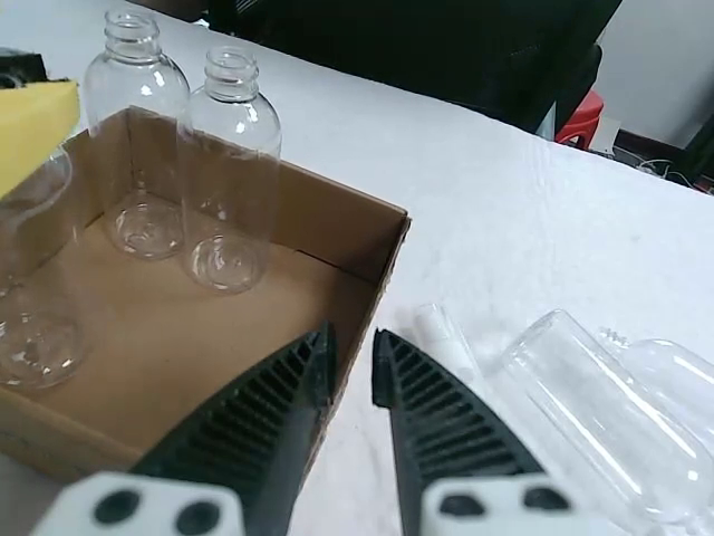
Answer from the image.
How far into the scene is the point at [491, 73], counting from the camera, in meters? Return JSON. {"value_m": 0.596}
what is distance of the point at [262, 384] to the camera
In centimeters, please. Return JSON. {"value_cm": 10.7}
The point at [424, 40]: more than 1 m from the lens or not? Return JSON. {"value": false}
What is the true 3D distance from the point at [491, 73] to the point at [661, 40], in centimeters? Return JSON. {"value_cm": 177.8}
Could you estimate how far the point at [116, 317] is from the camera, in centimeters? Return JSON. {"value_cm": 24.0}
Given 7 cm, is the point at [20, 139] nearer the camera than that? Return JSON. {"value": false}
